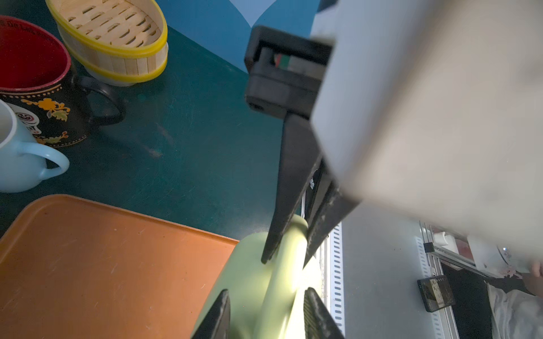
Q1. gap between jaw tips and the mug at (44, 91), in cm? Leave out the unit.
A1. 31.4

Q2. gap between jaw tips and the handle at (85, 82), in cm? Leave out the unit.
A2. 32.5

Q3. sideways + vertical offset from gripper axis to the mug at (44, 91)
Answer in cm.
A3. left 25.1 and up 8.0

